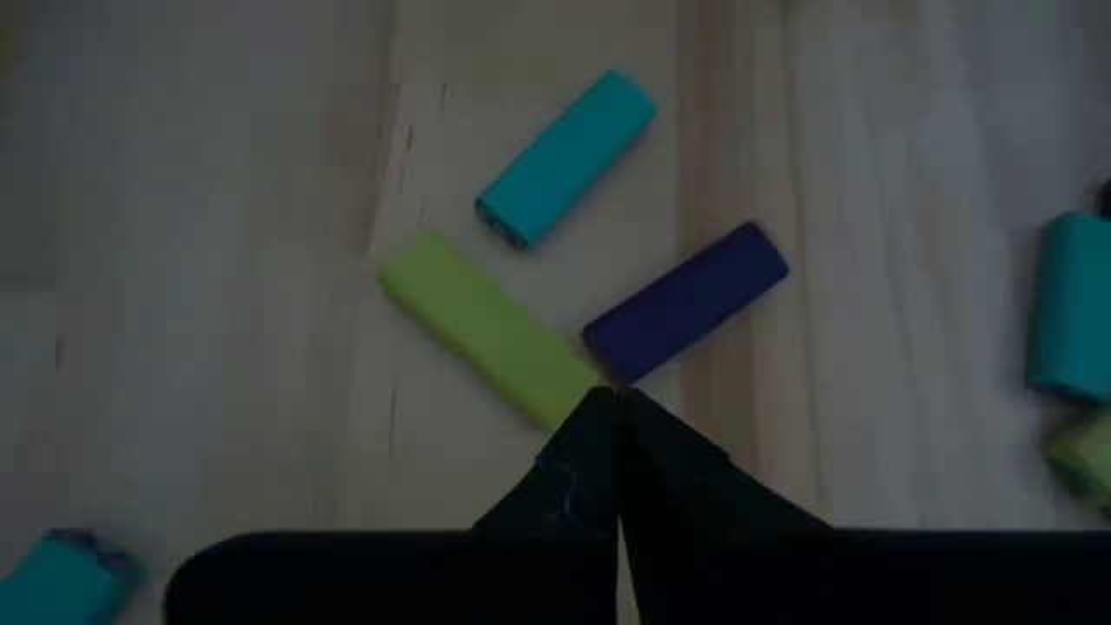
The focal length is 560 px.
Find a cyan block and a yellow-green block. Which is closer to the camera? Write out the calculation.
Cyan block: pixel (1070, 332), depth ≈ 21.0 cm
Yellow-green block: pixel (526, 361), depth ≈ 17.6 cm
Compare the depths: 17.6 < 21.0
Answer: yellow-green block
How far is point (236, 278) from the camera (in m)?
0.18
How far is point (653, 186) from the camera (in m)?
0.21
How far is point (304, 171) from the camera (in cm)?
19.5
